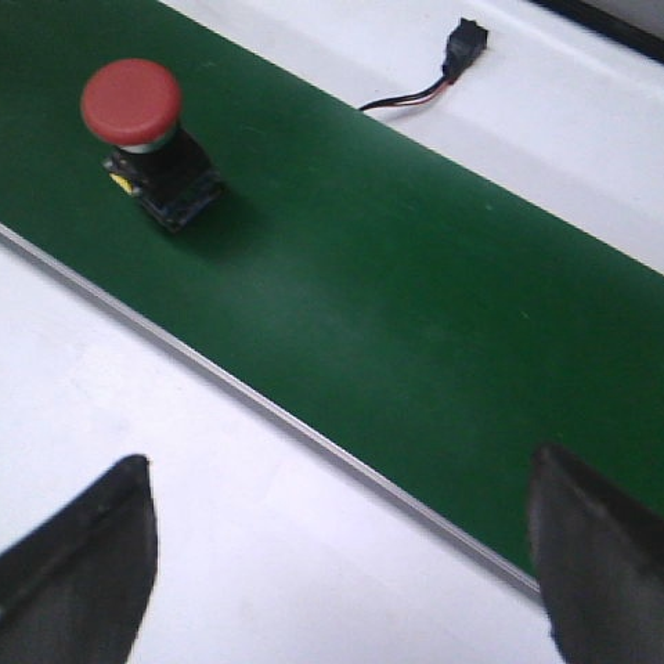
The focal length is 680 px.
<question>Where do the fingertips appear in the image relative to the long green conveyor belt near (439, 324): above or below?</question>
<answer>Below.</answer>
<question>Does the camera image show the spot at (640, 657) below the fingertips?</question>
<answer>Yes.</answer>
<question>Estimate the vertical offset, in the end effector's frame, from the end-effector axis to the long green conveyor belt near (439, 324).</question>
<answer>Down by 3.9 cm.</answer>
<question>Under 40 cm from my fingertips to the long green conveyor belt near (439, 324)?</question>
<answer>Yes.</answer>
